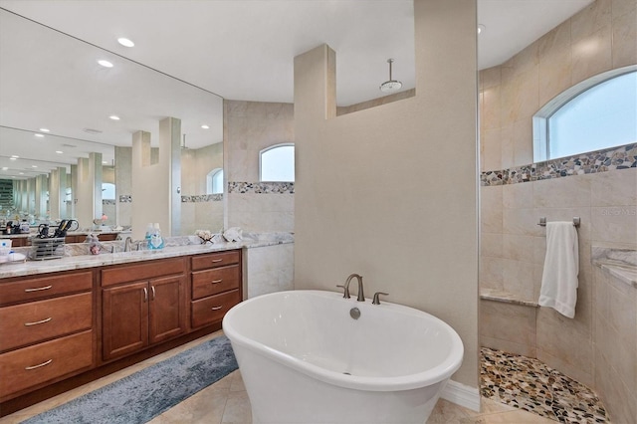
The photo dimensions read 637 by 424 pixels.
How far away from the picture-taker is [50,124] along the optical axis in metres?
2.39

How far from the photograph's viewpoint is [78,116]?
2521 mm

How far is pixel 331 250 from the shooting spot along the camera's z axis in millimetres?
2369

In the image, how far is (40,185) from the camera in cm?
226

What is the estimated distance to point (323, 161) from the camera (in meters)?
2.40

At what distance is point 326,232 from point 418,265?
2.61ft

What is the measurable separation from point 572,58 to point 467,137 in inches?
48.0

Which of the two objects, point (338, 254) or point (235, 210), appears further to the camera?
point (235, 210)

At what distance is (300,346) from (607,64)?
9.35ft

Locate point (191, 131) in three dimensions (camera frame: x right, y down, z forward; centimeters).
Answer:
(-146, -92, 322)

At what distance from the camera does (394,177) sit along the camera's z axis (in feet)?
6.70

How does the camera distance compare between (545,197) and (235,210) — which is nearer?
(545,197)

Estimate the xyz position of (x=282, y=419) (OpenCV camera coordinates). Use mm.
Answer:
(-171, 976, 1316)

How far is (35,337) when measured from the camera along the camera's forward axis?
68.8 inches

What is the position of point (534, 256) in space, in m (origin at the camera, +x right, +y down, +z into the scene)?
(1.85, 0.38, 2.39)

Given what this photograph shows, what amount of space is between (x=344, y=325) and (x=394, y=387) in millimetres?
944

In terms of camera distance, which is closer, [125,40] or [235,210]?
[125,40]

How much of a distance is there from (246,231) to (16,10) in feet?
8.54

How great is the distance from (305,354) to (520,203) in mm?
2257

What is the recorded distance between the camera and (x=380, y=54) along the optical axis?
2570mm

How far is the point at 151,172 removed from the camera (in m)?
2.84
